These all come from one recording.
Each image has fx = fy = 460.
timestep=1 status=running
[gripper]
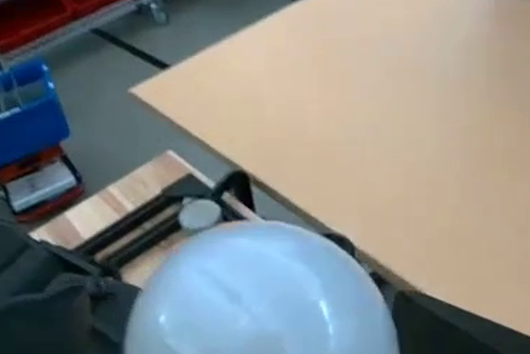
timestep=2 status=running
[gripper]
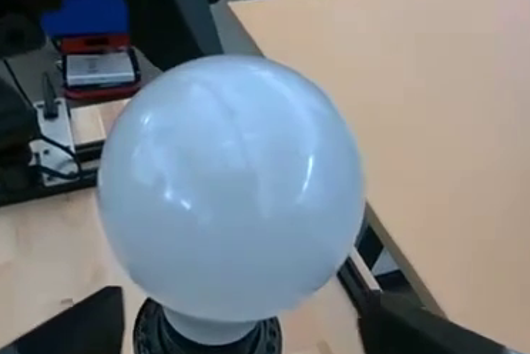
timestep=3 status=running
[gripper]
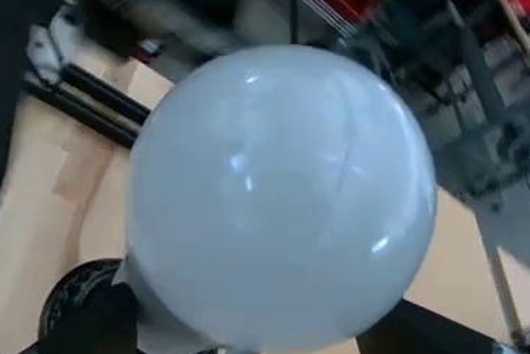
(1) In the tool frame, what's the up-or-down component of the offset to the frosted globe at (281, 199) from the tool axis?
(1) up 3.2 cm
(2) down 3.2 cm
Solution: 1
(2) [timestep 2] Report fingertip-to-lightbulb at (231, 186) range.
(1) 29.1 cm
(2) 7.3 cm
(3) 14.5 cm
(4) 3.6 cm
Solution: 4
